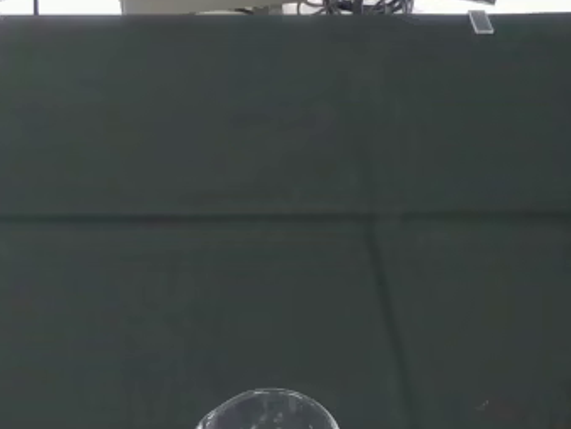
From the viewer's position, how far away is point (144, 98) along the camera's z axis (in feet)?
3.091

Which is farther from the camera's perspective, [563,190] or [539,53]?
[539,53]

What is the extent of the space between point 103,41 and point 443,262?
435 mm

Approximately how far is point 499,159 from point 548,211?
0.076m

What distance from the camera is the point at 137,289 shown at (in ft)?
2.413

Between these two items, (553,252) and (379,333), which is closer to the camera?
(379,333)

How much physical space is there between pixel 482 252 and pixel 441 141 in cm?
15.2

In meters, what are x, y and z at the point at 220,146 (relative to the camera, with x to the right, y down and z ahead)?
(-0.056, -0.059, 0.887)

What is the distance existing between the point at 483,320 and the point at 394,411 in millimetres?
113

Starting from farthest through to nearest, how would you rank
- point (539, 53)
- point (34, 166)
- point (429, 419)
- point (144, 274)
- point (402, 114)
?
point (539, 53) > point (402, 114) > point (34, 166) > point (144, 274) > point (429, 419)

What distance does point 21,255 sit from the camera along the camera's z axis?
2.487 ft

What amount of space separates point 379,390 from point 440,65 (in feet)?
1.452

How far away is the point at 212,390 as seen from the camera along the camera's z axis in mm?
662

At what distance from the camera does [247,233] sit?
0.794 meters

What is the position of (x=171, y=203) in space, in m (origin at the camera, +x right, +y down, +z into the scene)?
(-0.091, -0.009, 0.819)

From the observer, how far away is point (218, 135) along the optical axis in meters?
0.899

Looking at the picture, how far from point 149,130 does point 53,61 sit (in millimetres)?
153

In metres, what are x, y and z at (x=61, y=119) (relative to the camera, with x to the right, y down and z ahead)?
(-0.197, -0.084, 0.907)

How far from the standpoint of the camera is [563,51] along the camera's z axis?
105.0 centimetres

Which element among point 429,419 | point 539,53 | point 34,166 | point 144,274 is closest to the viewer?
point 429,419

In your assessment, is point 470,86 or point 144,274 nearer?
point 144,274

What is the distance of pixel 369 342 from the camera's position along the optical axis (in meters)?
0.708

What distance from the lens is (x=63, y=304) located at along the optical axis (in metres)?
0.718
